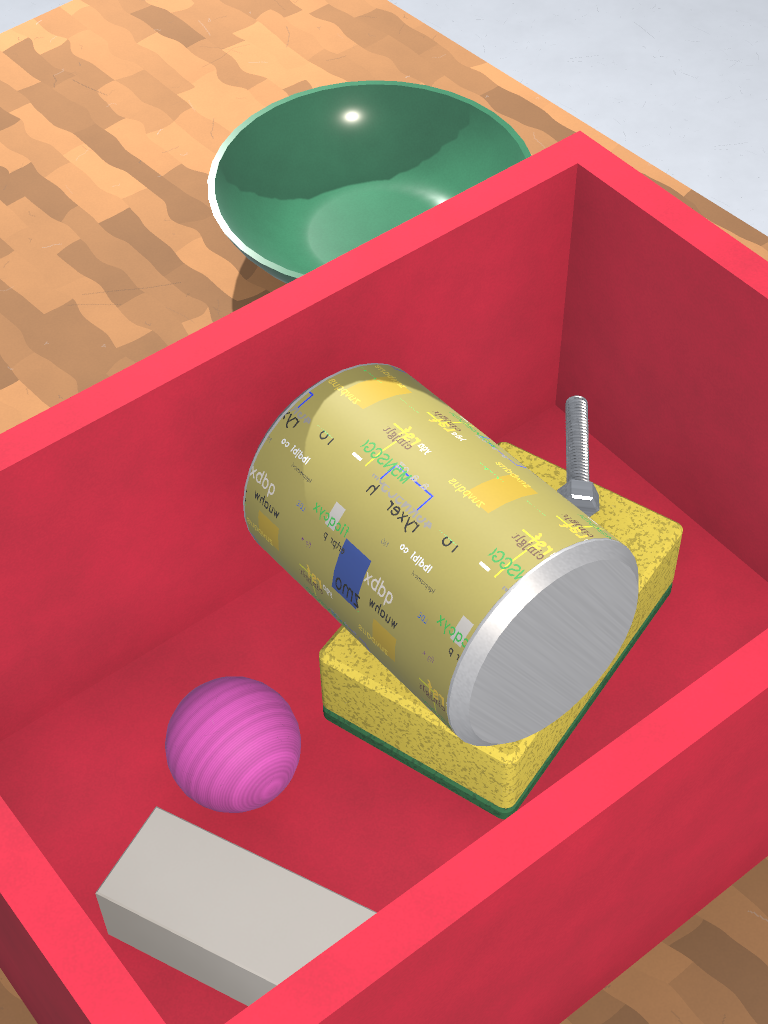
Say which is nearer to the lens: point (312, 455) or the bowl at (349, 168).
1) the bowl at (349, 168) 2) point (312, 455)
2)

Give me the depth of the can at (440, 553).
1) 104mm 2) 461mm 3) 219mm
2)

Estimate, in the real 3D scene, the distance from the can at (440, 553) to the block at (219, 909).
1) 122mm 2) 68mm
1)

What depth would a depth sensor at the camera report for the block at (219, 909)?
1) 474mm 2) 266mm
1)

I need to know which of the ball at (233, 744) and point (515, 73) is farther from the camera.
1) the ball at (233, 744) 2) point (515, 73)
2)

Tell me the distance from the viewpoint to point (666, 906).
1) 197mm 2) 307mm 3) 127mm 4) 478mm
4)

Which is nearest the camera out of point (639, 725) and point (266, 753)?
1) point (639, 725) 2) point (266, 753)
1)

